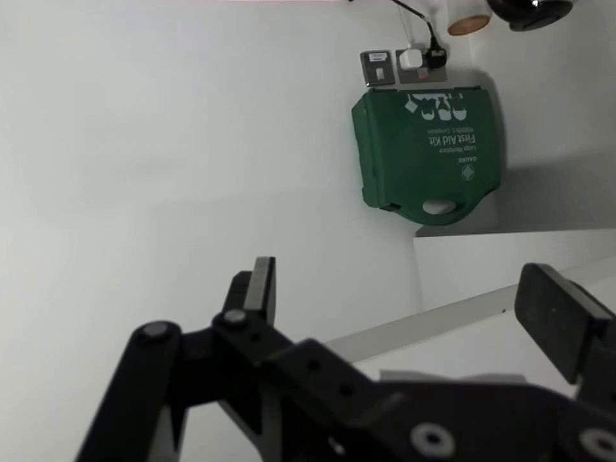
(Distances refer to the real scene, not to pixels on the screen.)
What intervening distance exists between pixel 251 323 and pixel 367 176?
3.031ft

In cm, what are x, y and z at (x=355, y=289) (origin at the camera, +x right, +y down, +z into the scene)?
(10.9, 13.5, 102.2)

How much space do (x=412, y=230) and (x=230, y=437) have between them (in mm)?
618

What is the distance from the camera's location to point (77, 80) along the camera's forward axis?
836 mm

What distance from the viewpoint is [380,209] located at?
3.329 ft

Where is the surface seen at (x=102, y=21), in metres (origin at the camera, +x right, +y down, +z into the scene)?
(-0.408, -0.416, 0.858)

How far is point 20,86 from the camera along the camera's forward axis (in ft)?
2.628

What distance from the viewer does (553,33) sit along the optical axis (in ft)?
3.189

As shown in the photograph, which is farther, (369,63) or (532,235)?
(369,63)

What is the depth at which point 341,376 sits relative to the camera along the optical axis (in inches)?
3.49

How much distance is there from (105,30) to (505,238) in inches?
34.16

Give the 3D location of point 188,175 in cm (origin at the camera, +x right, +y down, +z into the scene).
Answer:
(-24.8, -11.5, 90.2)

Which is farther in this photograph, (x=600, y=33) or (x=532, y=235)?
(x=600, y=33)

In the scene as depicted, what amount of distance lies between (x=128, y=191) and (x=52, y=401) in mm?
413

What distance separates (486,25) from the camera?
113.3 cm

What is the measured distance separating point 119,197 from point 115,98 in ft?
0.653

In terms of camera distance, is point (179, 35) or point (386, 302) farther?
point (386, 302)

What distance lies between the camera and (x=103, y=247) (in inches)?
32.92

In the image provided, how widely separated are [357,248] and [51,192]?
0.644m

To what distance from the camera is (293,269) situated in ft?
3.184

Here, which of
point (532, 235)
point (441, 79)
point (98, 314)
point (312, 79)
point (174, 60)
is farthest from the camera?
point (441, 79)

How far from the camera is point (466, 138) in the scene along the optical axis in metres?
1.040

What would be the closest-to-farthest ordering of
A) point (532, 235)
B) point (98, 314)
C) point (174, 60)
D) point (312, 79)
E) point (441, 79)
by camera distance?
1. point (532, 235)
2. point (98, 314)
3. point (174, 60)
4. point (312, 79)
5. point (441, 79)
